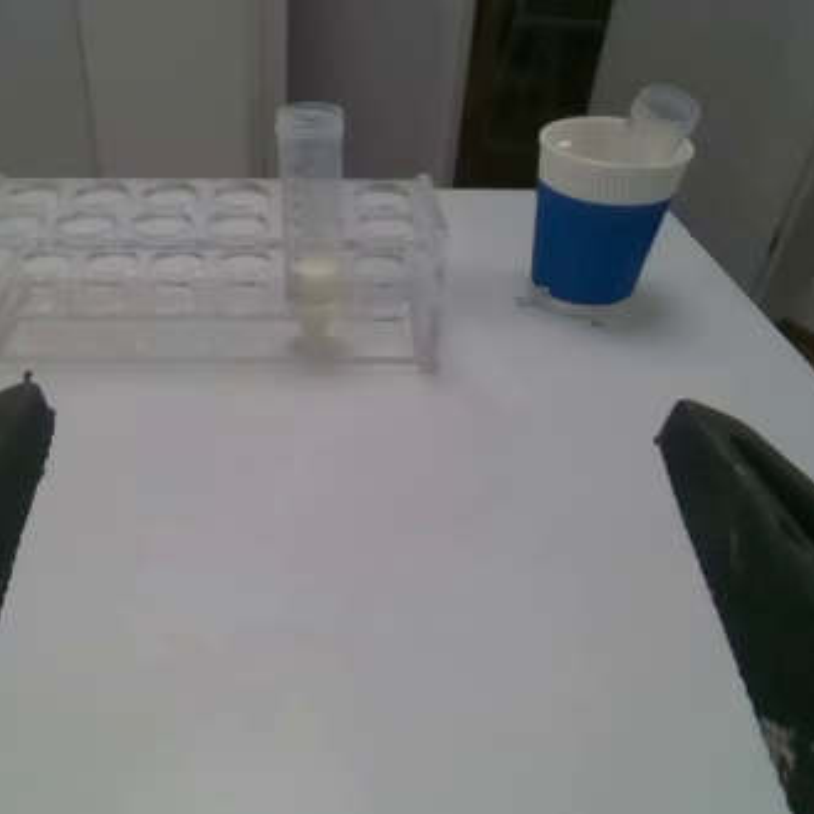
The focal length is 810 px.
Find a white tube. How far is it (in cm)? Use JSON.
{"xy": [312, 201], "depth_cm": 37.2}
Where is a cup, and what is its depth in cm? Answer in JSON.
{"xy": [607, 211], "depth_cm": 41.1}
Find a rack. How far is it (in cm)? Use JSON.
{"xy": [149, 248], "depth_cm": 38.8}
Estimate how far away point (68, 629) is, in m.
0.289
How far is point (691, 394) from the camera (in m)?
0.399
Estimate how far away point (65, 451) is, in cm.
36.5
